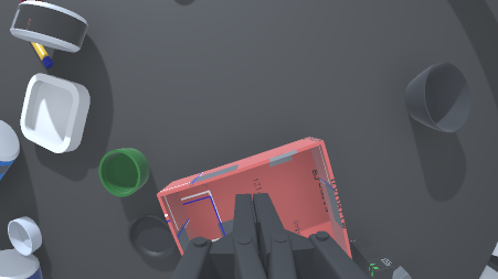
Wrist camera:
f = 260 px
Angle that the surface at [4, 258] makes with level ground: 90°
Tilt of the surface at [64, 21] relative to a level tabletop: 65°
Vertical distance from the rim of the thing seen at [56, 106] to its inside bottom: 0.013 m
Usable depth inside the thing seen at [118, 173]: 0.025 m
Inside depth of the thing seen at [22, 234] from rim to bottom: 0.018 m
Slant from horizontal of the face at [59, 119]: 0°
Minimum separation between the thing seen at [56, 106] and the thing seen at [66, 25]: 0.032 m
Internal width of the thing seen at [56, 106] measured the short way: 0.062 m
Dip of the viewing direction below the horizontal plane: 86°
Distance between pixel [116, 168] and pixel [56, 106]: 0.104 m
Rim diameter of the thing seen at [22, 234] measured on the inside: 0.048 m
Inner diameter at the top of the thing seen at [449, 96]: 0.066 m
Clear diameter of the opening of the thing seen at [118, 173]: 0.041 m
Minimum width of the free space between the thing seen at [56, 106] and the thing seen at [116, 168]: 0.047 m
